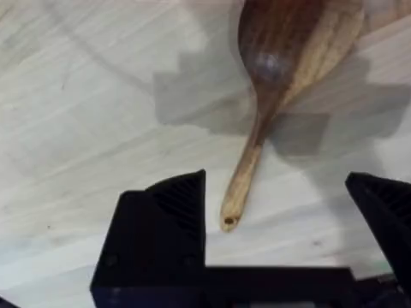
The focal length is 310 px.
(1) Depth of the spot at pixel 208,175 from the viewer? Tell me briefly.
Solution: Close to 28 centimeters.
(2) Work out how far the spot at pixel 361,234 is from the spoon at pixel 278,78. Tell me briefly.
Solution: Roughly 21 centimeters.
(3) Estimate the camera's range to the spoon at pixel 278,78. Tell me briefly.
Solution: Estimated at 21 centimeters.
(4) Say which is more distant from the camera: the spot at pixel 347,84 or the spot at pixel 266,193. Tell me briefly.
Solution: Looks like the spot at pixel 266,193.
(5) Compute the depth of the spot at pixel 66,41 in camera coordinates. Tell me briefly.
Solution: 22 centimeters from the camera.
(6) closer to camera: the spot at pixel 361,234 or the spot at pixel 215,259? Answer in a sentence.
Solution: Pretty sure it's the spot at pixel 361,234.
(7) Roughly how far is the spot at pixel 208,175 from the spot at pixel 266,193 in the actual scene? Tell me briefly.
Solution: Estimated: 6 centimeters.
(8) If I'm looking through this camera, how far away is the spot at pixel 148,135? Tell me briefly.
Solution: Looks like 26 centimeters.
